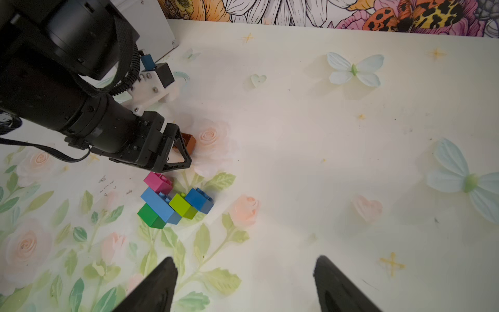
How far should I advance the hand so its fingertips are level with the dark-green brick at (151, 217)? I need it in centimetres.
It's 13.8 cm.
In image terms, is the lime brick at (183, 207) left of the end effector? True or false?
true
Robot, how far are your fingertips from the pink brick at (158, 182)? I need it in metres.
Roughly 0.238 m.
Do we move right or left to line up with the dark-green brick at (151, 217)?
left
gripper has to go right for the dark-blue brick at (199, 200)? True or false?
false
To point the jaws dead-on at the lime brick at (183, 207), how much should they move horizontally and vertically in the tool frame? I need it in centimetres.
The gripper should go 9.3 cm left and 8.3 cm down.
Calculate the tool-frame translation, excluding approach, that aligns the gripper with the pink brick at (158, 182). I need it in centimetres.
Move 14.4 cm left and 6.6 cm down.
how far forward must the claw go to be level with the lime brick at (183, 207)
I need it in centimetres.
Around 14.1 cm forward.
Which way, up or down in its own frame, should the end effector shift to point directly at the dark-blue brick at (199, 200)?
You'd move down.
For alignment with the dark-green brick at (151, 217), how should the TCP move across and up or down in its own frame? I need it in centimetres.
It's 14.3 cm left and 9.8 cm down.
